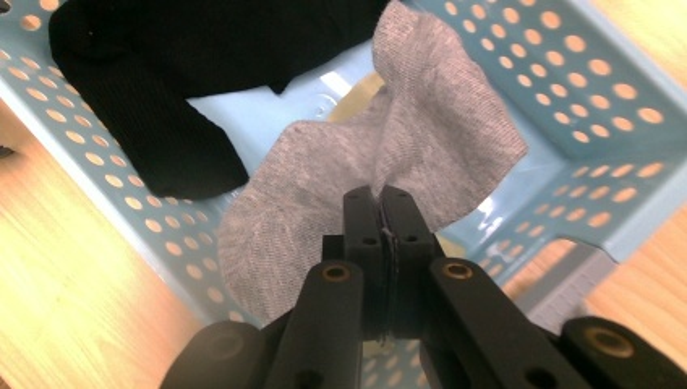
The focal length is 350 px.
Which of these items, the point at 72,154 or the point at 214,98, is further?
the point at 214,98

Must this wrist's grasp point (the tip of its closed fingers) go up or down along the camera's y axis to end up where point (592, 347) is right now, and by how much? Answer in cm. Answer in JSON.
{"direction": "down", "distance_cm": 1.7}

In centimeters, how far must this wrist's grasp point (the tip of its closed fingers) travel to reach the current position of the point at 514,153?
5.1

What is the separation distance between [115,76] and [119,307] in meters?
0.155

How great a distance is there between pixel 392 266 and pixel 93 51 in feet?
0.779

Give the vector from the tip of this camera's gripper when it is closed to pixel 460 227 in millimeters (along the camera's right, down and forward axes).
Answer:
(67, 15, 113)

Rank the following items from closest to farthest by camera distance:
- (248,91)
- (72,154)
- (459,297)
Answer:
(459,297)
(72,154)
(248,91)

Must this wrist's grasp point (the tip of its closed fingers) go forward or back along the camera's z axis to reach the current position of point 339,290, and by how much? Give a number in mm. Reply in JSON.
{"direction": "back", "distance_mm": 47}

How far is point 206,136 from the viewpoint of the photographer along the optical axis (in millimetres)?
228

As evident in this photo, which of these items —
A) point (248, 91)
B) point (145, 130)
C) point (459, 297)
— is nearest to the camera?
point (459, 297)

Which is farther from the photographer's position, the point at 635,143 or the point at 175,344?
the point at 175,344

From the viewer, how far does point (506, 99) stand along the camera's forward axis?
22.3cm

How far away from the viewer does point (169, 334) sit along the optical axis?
9.48 inches

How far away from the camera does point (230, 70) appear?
0.233 meters

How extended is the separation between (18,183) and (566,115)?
1.193 feet

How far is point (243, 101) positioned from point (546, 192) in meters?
0.202

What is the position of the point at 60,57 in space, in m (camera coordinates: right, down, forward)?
(-0.169, -0.082, 0.210)

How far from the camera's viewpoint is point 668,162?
0.147 meters

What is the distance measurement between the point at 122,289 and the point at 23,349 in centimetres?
8.7

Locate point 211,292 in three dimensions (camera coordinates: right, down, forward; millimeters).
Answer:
(-62, 47, 167)

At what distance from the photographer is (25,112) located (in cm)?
16.2

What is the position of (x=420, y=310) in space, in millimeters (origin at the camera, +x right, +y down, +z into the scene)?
(17, 26, 78)

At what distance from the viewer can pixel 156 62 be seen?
233 millimetres

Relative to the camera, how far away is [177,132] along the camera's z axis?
220 millimetres

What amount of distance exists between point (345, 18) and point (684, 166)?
182 millimetres

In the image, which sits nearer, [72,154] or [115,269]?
[72,154]

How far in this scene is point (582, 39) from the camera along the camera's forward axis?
15.1cm
